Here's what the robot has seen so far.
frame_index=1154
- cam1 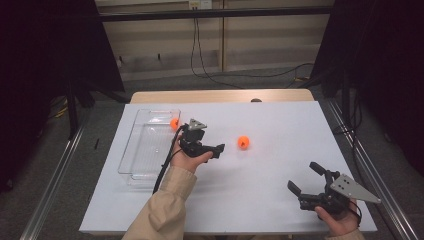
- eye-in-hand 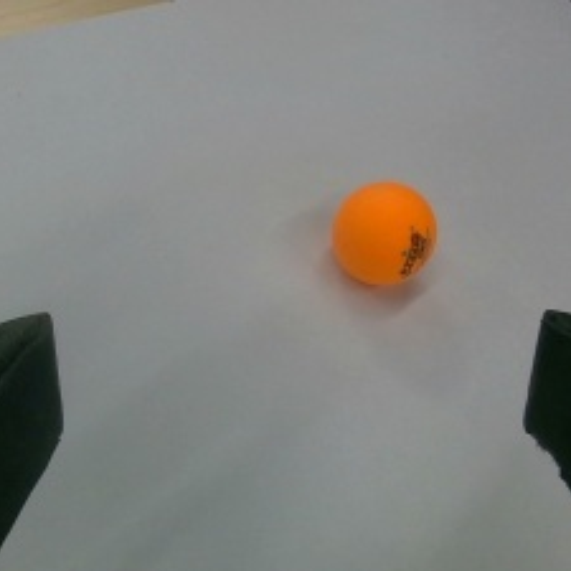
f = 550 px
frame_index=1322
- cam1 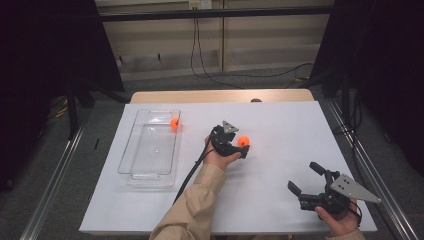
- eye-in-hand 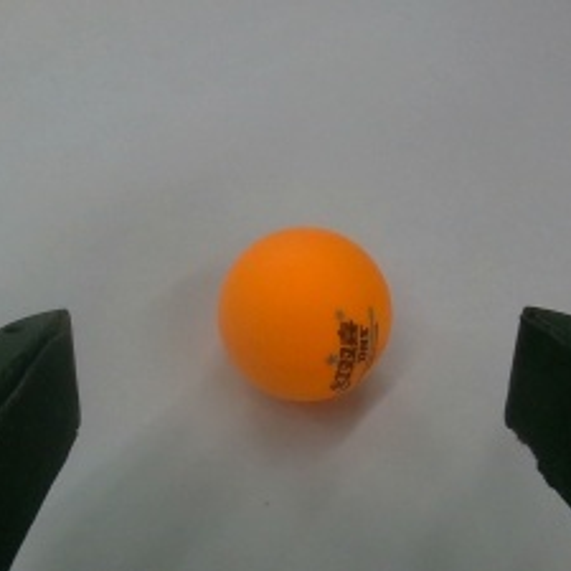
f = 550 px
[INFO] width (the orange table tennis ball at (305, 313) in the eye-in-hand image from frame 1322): 0.036 m
